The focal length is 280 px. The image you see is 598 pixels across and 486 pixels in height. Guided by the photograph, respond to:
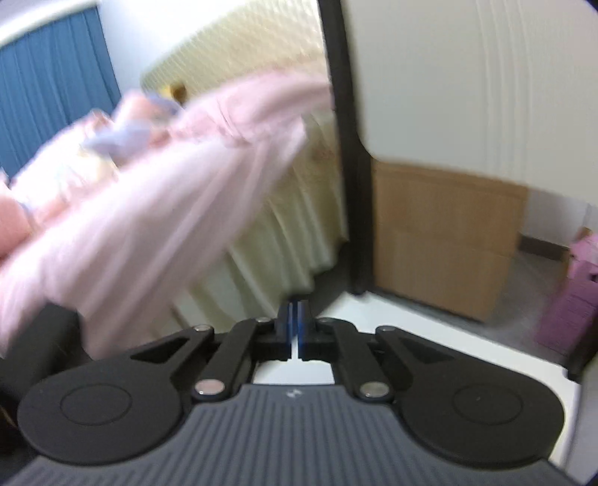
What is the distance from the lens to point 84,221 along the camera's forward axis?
384mm

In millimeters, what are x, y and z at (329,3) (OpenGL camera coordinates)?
(37, 232, -196)

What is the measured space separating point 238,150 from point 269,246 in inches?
8.76

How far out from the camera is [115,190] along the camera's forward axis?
0.43m

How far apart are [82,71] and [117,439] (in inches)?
133.95

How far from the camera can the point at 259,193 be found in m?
0.56

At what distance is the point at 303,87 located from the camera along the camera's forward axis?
62.9 cm

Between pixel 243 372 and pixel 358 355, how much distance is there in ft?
0.10

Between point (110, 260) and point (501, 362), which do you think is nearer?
point (501, 362)

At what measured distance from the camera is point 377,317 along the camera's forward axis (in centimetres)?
31.1

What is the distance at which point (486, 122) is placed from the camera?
0.17 m

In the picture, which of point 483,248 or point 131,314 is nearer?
point 131,314

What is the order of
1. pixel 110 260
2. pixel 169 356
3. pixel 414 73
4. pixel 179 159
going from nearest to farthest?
pixel 169 356 < pixel 414 73 < pixel 110 260 < pixel 179 159

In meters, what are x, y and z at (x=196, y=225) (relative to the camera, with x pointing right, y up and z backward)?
(-0.171, 0.028, -0.482)

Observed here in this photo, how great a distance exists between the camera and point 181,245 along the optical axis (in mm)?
466

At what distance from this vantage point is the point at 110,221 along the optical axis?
39.4cm

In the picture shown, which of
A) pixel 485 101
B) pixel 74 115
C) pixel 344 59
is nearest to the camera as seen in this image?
pixel 485 101

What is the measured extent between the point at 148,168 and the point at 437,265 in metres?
0.71

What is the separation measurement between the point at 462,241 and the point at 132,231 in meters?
0.68

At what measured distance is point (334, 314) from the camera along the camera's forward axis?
1.094ft

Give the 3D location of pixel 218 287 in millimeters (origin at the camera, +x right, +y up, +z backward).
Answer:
(-150, -95, -556)

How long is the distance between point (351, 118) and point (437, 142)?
0.09 meters
